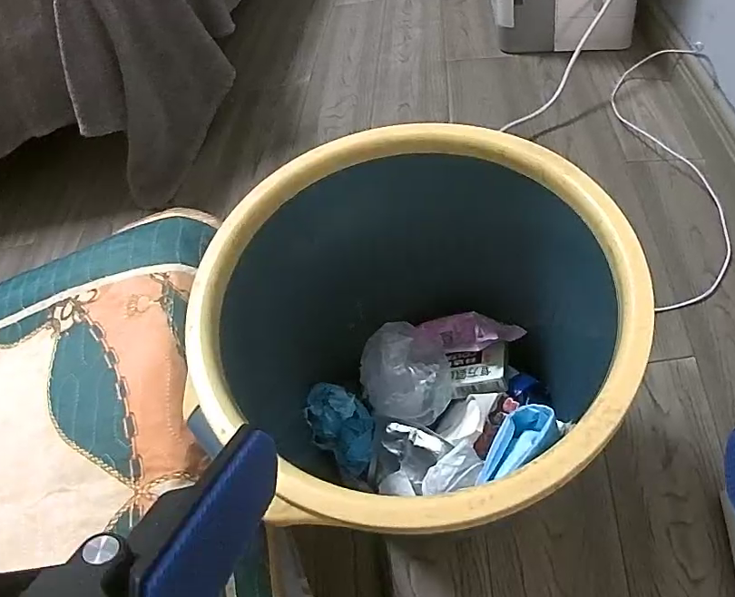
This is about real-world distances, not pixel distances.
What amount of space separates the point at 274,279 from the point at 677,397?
0.40m

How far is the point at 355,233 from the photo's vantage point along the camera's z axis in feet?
1.33

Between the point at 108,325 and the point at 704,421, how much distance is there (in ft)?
1.72

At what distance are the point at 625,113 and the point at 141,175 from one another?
0.74 m

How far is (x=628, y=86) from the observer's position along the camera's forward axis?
2.520 ft

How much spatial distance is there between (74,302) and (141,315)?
71 mm

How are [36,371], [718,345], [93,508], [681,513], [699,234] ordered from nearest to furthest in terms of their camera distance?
[93,508] < [36,371] < [681,513] < [718,345] < [699,234]

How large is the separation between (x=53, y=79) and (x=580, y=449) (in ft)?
2.67

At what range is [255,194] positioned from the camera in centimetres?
35.5

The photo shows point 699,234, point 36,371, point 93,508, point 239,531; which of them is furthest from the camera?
point 699,234

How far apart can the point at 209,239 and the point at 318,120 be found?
1.610 feet

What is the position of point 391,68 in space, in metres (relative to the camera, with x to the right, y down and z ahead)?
(0.029, -0.394, 0.906)

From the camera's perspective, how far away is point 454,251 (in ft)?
1.39

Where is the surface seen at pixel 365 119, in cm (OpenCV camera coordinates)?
(-1.1, -27.3, 83.1)

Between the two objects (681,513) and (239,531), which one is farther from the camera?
(681,513)

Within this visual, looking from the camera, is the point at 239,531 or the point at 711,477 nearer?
the point at 239,531

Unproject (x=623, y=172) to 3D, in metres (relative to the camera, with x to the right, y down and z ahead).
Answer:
(0.332, -0.167, 0.664)

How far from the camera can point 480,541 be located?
1.490 ft

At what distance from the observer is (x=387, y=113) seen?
82.8 centimetres

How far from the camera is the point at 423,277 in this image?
45.1cm

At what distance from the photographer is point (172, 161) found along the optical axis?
81.4 centimetres

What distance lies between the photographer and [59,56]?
648 millimetres

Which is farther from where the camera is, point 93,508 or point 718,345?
point 718,345
